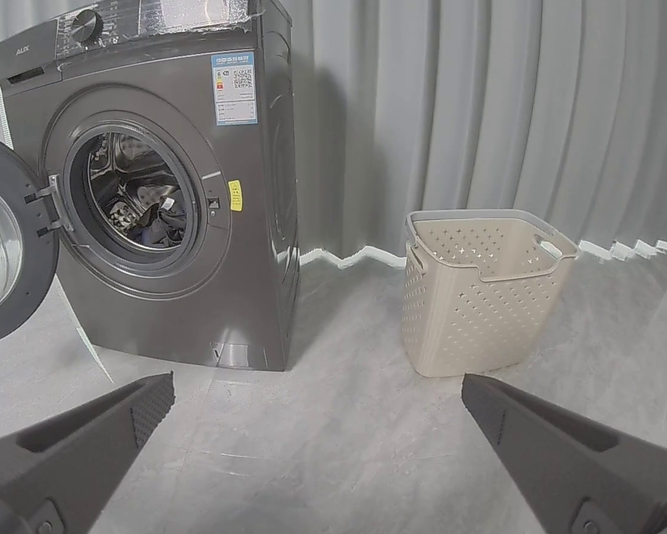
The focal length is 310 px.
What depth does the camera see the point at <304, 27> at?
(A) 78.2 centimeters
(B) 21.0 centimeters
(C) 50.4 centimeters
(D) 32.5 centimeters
(A) 78.2 centimeters
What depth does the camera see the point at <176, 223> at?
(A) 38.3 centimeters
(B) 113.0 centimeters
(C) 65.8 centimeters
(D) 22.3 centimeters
(C) 65.8 centimeters
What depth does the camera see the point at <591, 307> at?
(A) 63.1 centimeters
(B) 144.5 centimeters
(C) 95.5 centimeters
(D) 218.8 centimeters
(C) 95.5 centimeters
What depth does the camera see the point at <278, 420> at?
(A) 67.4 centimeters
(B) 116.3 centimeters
(A) 67.4 centimeters
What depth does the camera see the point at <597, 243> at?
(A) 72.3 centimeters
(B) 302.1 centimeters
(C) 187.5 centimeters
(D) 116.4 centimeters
(D) 116.4 centimeters
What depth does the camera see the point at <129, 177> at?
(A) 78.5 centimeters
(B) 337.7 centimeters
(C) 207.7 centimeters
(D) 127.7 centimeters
(A) 78.5 centimeters
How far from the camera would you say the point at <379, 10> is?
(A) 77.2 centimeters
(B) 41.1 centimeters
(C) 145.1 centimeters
(A) 77.2 centimeters
